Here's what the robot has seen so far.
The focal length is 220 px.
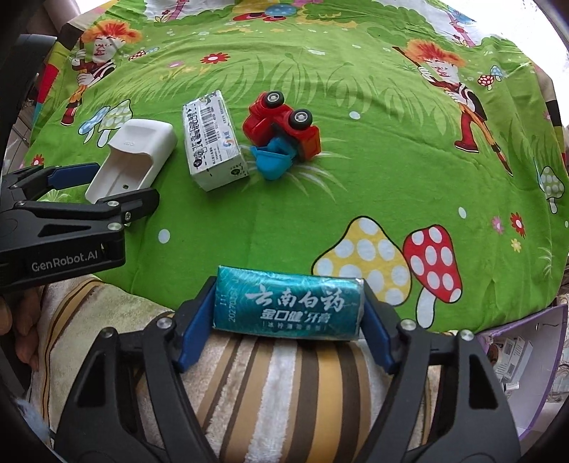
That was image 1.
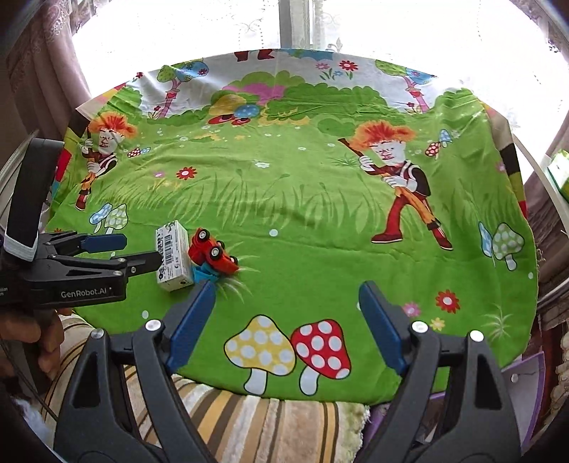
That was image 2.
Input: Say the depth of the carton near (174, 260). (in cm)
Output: approximately 20.1 cm
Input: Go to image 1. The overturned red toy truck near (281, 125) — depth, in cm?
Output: approximately 12.4 cm
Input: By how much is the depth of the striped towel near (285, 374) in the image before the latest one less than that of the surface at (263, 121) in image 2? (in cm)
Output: 33.3 cm
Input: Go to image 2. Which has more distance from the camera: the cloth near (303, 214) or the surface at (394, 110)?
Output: the surface at (394, 110)
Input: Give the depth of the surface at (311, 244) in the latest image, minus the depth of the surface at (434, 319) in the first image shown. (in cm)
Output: 12.5 cm
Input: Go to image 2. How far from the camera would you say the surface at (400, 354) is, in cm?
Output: approximately 6.1 cm
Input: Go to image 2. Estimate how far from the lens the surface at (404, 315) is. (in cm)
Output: approximately 7.8 cm
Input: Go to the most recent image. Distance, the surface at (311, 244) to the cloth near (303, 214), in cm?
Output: approximately 4.3 cm
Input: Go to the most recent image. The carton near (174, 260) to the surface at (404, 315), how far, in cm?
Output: approximately 20.6 cm
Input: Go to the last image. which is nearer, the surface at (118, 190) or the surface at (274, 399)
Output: the surface at (274, 399)
